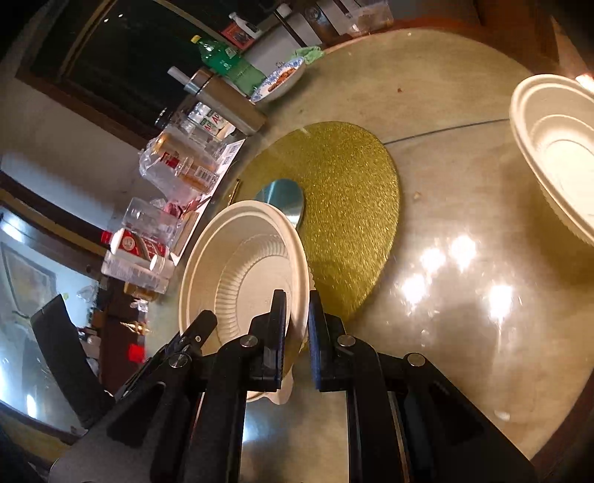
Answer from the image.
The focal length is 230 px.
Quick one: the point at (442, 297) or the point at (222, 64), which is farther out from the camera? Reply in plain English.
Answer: The point at (222, 64) is further away.
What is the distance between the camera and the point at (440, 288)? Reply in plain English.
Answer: It's about 149 mm away.
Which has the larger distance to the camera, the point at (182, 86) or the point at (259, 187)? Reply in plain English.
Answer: The farther one is the point at (182, 86).
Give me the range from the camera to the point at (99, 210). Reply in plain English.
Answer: I'd estimate 1374 mm.
